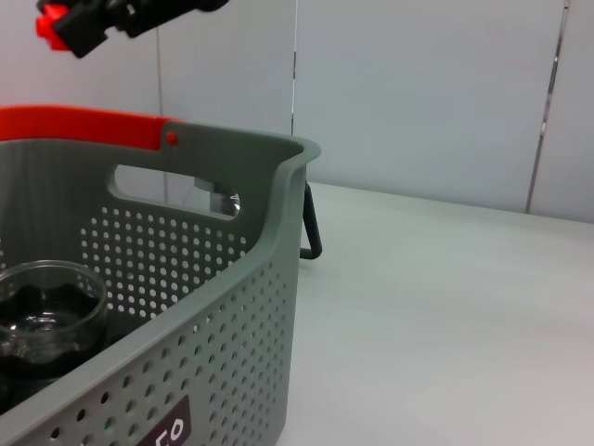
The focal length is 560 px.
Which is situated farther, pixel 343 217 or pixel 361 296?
pixel 343 217

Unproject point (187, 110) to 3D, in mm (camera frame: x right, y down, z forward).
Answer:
(-118, -133, 651)

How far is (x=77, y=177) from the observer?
43.0cm

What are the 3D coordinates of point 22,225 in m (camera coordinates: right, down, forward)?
(-0.201, -0.001, 0.428)

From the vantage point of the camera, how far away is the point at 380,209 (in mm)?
836

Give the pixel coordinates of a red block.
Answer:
[53,18]

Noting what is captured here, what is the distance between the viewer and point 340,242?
2.324 feet

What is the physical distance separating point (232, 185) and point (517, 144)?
595mm

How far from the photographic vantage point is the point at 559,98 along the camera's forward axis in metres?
0.798

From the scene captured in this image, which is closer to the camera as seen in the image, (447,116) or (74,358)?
(74,358)

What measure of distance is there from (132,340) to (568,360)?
409 mm

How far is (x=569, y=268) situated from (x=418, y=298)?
21.3cm

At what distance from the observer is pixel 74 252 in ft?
1.466

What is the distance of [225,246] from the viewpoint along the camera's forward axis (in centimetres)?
39.8

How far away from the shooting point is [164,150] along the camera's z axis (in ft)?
1.311

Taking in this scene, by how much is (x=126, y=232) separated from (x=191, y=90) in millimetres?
284

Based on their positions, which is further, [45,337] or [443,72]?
[443,72]

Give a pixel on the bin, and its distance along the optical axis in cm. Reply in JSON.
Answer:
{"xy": [251, 308], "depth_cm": 28.2}

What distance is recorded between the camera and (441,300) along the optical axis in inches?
22.42
